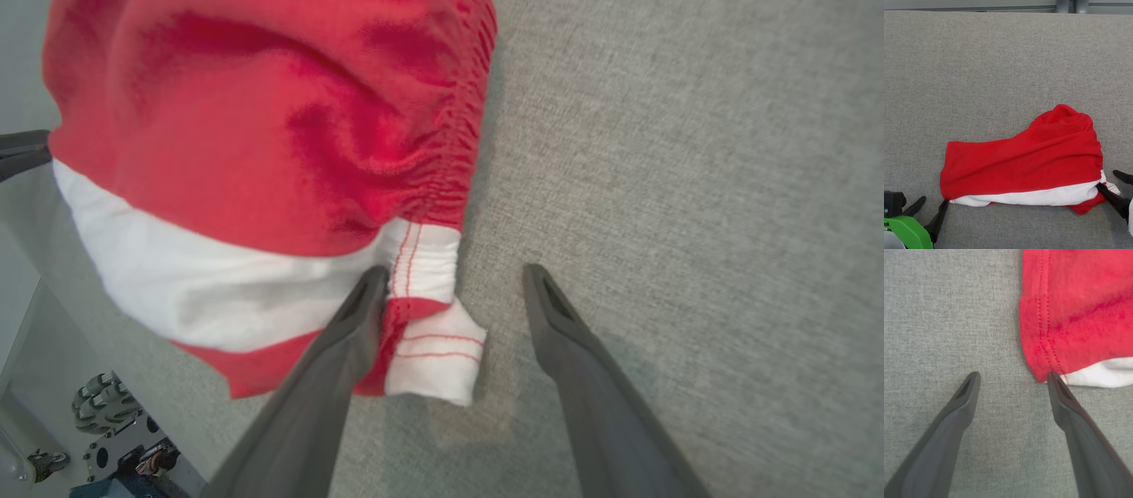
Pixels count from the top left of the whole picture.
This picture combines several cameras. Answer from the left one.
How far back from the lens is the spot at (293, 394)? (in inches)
Looks like 2.6 in.

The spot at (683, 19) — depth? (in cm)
Approximately 10.2 cm.

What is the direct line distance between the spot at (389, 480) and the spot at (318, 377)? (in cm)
6.0 cm

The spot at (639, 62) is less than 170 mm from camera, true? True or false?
True

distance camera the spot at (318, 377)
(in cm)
6.9 cm, roughly.

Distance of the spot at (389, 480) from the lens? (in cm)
The camera is 10.6 cm from the spot at (389, 480).

